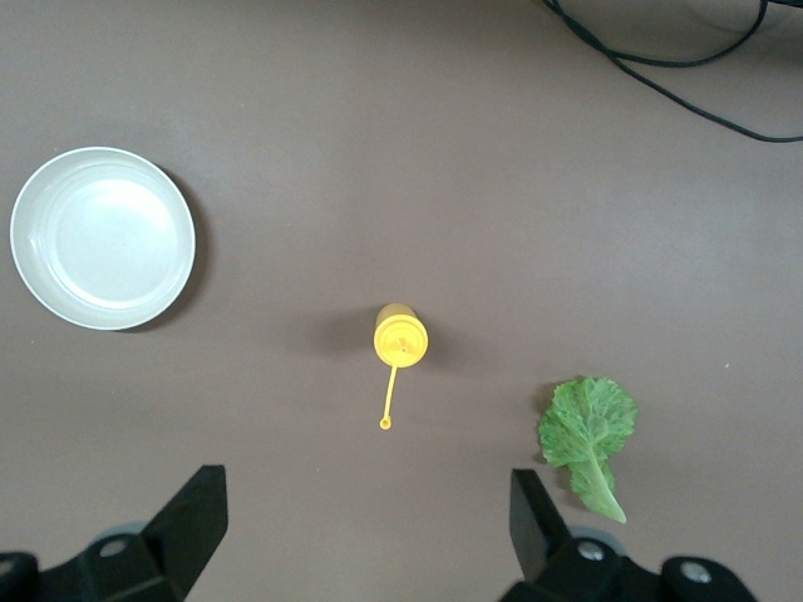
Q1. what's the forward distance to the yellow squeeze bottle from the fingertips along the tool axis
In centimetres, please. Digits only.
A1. 26

